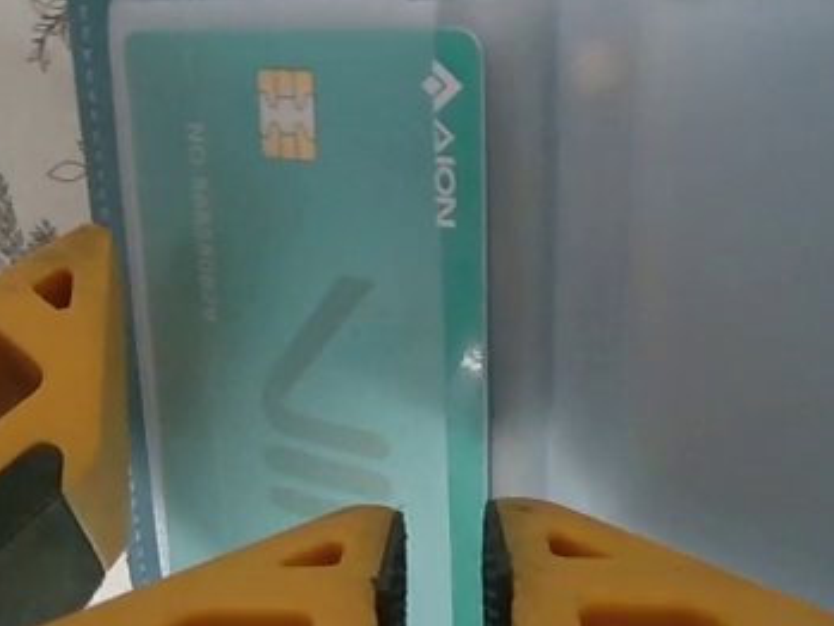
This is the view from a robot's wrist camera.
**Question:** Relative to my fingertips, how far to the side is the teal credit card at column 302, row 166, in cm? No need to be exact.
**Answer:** Left by 2 centimetres

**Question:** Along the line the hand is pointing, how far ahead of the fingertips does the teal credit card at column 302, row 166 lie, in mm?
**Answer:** 40 millimetres

